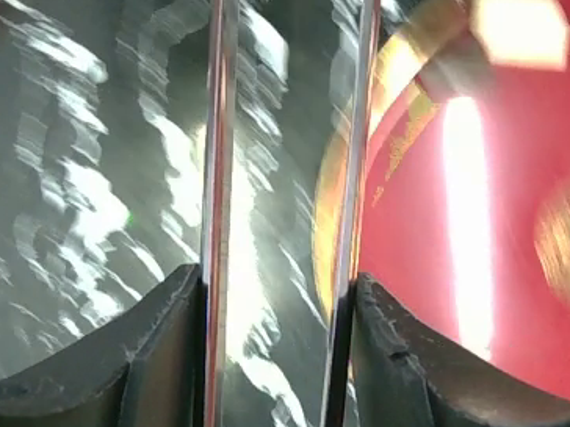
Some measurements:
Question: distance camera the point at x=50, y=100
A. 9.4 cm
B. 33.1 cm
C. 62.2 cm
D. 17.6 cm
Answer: B.

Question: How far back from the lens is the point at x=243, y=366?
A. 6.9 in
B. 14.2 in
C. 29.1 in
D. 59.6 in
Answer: B.

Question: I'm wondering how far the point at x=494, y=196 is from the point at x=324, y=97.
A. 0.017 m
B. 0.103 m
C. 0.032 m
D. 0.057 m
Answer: B.

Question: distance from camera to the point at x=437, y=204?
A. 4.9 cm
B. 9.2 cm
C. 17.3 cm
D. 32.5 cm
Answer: D.

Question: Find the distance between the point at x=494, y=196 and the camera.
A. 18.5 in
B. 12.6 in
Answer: B.

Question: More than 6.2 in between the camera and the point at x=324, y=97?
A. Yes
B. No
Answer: A.

